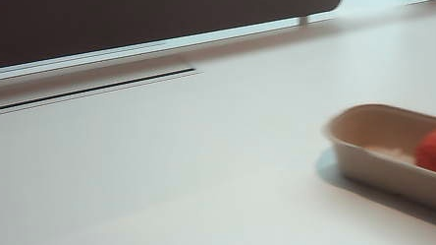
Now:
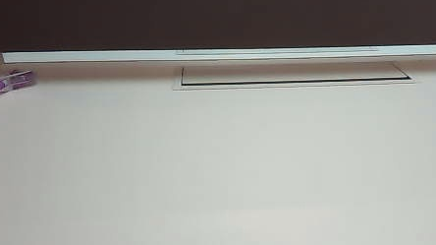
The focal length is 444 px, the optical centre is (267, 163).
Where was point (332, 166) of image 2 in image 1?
[115, 177]
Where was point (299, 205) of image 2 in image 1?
[78, 227]
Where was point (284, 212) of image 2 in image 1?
[61, 239]
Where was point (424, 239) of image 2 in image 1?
[198, 228]
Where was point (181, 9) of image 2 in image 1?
out of view
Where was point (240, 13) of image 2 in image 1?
[0, 28]
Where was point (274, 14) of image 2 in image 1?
[41, 23]
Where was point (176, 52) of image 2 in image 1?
out of view
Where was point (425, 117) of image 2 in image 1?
[207, 106]
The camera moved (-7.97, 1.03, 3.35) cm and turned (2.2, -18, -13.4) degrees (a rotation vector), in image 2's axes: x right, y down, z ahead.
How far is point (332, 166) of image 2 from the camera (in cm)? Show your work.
In image 1: (115, 177)
Lens distortion: small
With the camera's turn undone = (115, 177) rotated by (-2.2, 18, 13.4) degrees = (258, 175)
Disparity in x = 258 - 332 = -74 px
Pixels from centre = 258 - 267 = -9 px
Depth = (focal length * move right - pixels from centre * move ahead) / disparity = (444 * (-7.97) - (-9) * 3.35) / (-74) = (-3538.68 - (-30.15)) / (-74) = -3508.53 / (-74) = 47.4 cm
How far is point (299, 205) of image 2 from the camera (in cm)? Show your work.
In image 1: (78, 227)
Lens distortion: small
With the camera's turn undone = (78, 227) rotated by (-2.2, 18, 13.4) degrees = (216, 212)
Disparity in x = 216 - 299 = -83 px
Pixels from centre = 216 - 267 = -51 px
Depth = (focal length * move right - pixels from centre * move ahead) / disparity = (444 * (-7.97) - (-51) * 3.35) / (-83) = (-3538.68 - (-170.85)) / (-83) = -3367.83 / (-83) = 40.6 cm
